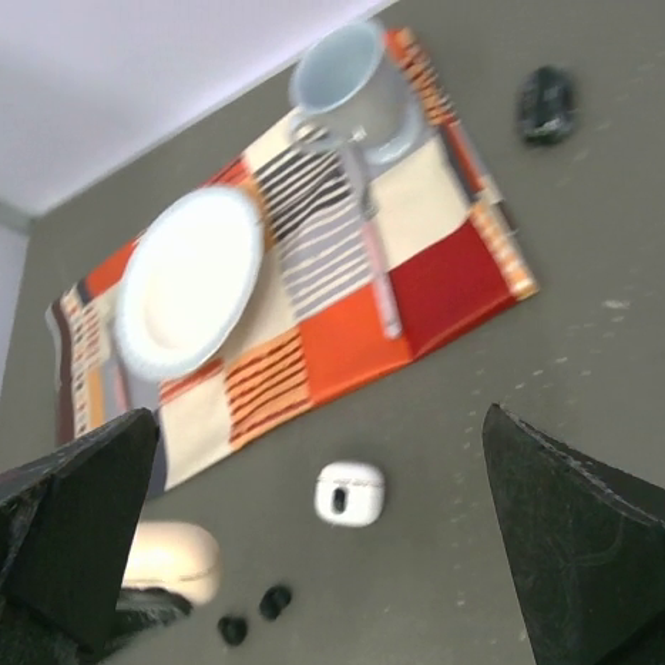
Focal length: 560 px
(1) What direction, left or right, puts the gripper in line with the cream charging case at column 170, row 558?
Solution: Left.
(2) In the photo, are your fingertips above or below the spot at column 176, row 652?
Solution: Above.
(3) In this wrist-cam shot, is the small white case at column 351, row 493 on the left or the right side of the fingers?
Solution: Right.
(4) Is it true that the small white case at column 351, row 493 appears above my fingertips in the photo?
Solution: No.
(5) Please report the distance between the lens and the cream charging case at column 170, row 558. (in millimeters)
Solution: 234 millimetres.
